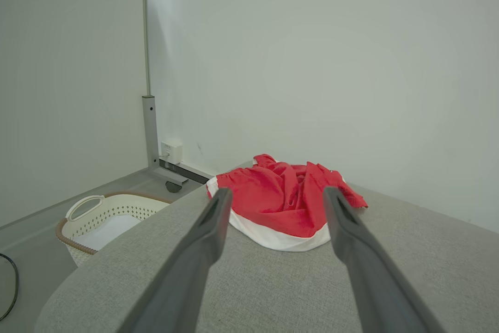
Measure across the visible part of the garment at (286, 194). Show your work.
Actual size ≈ 14.7 cm
Opposite edges: (243, 232), (320, 165)
Size in pixels = √((320 - 243)² + (232 - 165)²) = 102 px
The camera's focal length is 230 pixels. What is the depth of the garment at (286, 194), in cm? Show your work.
Distance from the camera = focal length × actual size / size in pixels = 230 × 14.7 / 102 = 33.1 cm
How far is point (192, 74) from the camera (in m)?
0.88
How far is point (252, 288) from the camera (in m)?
0.23
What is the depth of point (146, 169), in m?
0.96
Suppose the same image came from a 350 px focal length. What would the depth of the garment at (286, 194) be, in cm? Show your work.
Distance from the camera = focal length × actual size / size in pixels = 350 × 14.7 / 102 = 50.4 cm
